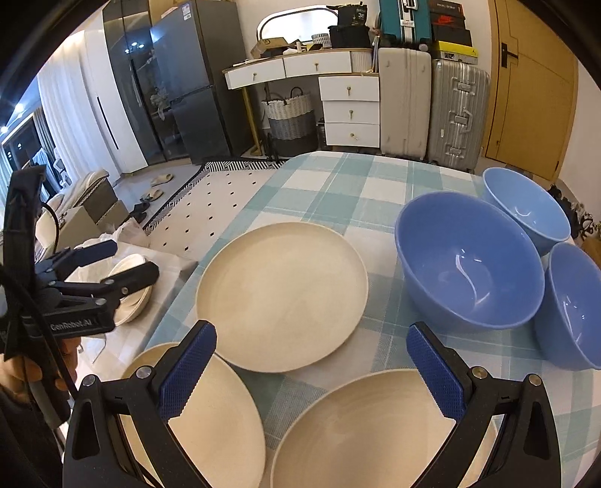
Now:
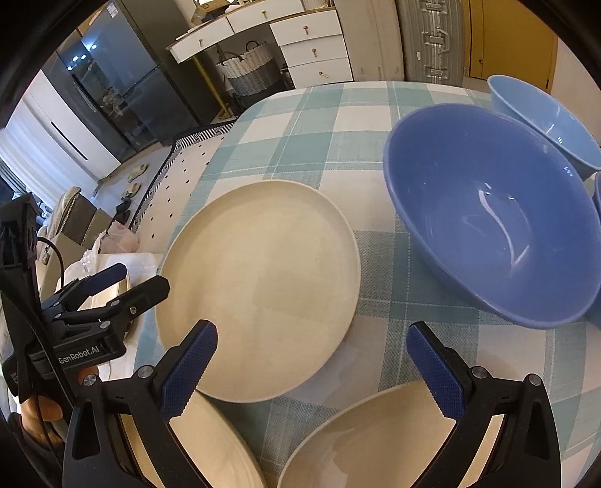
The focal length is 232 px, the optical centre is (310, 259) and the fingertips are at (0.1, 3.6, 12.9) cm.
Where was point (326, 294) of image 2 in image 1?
[338, 309]
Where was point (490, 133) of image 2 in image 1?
[472, 215]
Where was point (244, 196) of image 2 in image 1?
[285, 229]
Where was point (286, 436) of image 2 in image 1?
[289, 409]
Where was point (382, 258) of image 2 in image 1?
[381, 292]
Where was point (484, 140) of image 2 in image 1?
[467, 220]
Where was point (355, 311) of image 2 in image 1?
[358, 323]
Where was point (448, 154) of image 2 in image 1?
[439, 227]
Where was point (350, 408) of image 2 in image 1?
[347, 383]
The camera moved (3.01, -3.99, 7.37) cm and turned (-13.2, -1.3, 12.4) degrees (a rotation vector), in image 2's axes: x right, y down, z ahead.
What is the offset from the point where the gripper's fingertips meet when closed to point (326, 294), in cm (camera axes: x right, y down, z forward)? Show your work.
In image 1: (338, 309)
Lens distortion: small
Corrected for the turn = (338, 309) rotated by (13.2, 1.3, -12.4) degrees = (347, 248)
Parallax in y = 248 - 294 = -46 px
Pixels from centre = 248 - 259 = -11 px
Depth = (focal length × move down - pixels from centre × move ahead) / parallax = (232 × (-3.99) - (-11) × 7.37) / (-46) = (-925.68 - (-81.07)) / (-46) = -844.61 / (-46) = 18.4 cm
Right of the camera = (x - centre x) × depth / focal length = (326 - 310) × 18.4 / 232 = 1.3 cm
Down from the camera = (y - centre y) × depth / focal length = (294 - 259) × 18.4 / 232 = 2.8 cm
Offset = (right, down, depth) - fingertips = (1.3, 2.8, 18.4) - (0.1, 3.6, 12.9) = (1.2, -0.8, 5.5) cm
Between the fingers? no
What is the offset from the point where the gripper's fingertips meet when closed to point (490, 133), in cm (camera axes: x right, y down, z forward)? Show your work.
In image 1: (472, 215)
Lens distortion: too large to triangulate
Depth by eye ≈ 12.7 cm
Right of the camera ≈ 15.1 cm
Down from the camera ≈ -10.6 cm
Offset = (right, down, depth) - fingertips = (15.1, -10.6, 12.7) - (0.1, 3.6, 12.9) = (15.0, -14.2, -0.2) cm
Between the fingers? no
